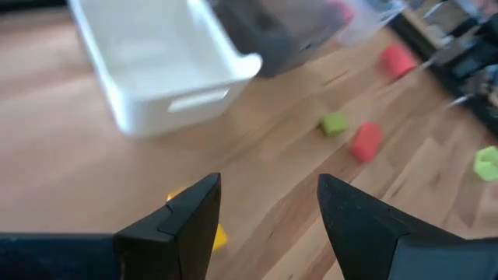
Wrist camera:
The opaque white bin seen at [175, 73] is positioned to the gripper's left.
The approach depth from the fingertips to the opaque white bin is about 21.7 cm.
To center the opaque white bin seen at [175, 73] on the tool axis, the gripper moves 10.2 cm to the left and 3.0 cm up.
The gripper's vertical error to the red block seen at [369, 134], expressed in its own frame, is 6.1 cm down.
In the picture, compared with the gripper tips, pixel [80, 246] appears lower.
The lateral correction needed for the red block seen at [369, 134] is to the right.
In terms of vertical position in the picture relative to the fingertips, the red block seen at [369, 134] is further up.
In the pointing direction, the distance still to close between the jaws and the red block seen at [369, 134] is 25.8 cm.
